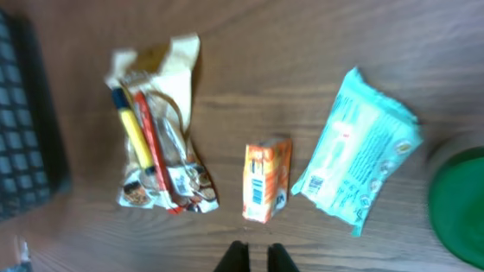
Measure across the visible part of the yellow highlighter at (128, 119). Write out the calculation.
Physical span ≈ 11.2 cm
Opposite edges: (115, 88), (151, 172)
Span in the image = sqrt((151 - 115)^2 + (172 - 88)^2) = 91 px
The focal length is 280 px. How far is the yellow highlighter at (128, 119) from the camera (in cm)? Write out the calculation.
Depth = focal length * physical span / span in the image = 280 * 11.2 / 91 = 34.5 cm
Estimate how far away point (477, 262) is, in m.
0.152
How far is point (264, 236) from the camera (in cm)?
33.0
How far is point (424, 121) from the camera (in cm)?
22.4
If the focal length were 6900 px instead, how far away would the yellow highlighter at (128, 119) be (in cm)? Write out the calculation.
Depth = focal length * physical span / span in the image = 6900 * 11.2 / 91 = 849.2 cm
